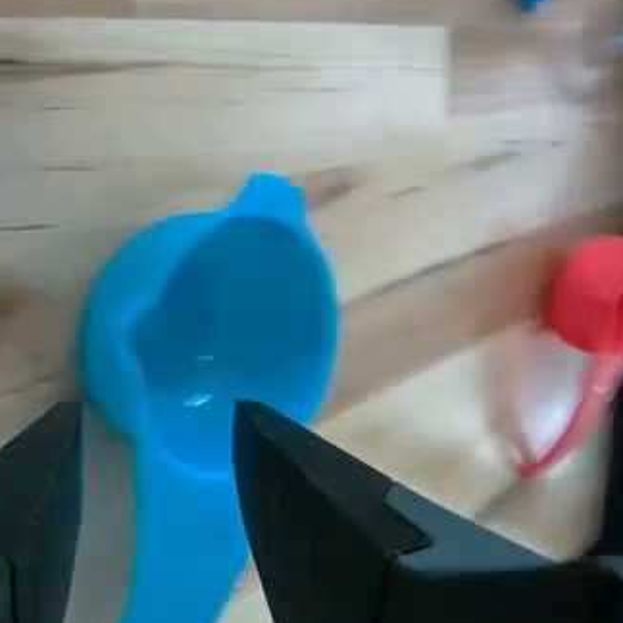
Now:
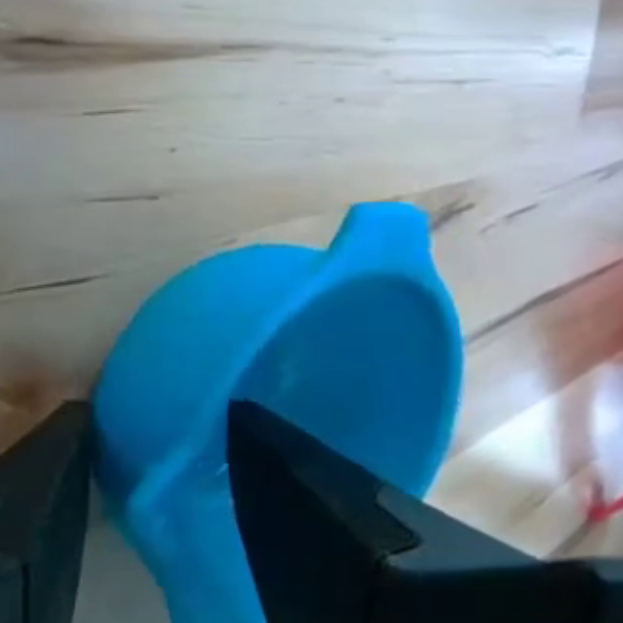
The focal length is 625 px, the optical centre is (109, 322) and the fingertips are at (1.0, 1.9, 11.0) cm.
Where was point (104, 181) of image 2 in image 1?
[54, 156]
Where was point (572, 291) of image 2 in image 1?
[464, 263]
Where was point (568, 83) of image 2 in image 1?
[426, 92]
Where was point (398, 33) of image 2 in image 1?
[275, 55]
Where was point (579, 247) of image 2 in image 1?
[466, 225]
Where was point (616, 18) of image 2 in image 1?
[469, 43]
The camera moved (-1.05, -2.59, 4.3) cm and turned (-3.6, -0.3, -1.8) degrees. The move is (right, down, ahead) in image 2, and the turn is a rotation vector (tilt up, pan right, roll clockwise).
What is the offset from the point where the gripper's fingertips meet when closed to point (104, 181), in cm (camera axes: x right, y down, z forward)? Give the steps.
In image 1: (54, 156)
Lens distortion: small
Without the rotation = (54, 156) rotated by (3.6, 0.3, 1.8) degrees = (62, 112)
Disparity in y = 112 - 181 = -69 px
Pixels from centre = 112 - 322 = -210 px
Depth = (focal length * move down - pixels from centre * move ahead) / disparity = (625 * (-2.59) - (-210) * 4.3) / (-69) = (-1618.75 - (-903)) / (-69) = -715.75 / (-69) = 10.4 cm
Right of the camera = (x - centre x) * depth / focal length = (104 - 109) * 10.4 / 625 = -0.1 cm
Down from the camera = (y - centre y) * depth / focal length = (181 - 322) * 10.4 / 625 = -2.3 cm
From the fingertips = (right, down, depth) - fingertips = (-0.1, -2.3, 10.4) - (1.0, 1.9, 11.0) = (-1.1, -4.2, -0.6) cm
Is that point where the fingertips would close? no
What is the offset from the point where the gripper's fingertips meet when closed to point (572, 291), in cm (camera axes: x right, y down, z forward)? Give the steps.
In image 1: (464, 263)
Lens distortion: small
Without the rotation = (464, 263) rotated by (3.6, 0.3, 1.8) degrees = (473, 234)
Disparity in x = 473 - 572 = -99 px
Pixels from centre = 473 - 109 = 364 px
Depth = (focal length * move right - pixels from centre * move ahead) / disparity = (625 * (-1.05) - 364 * 4.3) / (-99) = (-656.25 - 1565.2) / (-99) = -2221.45 / (-99) = 22.4 cm
Right of the camera ~ 16.8 cm
Down from the camera ~ -1.1 cm
From the fingertips = (right, down, depth) - fingertips = (16.8, -1.1, 22.4) - (1.0, 1.9, 11.0) = (15.8, -3.0, 11.4) cm
Is that point where the fingertips would close? no
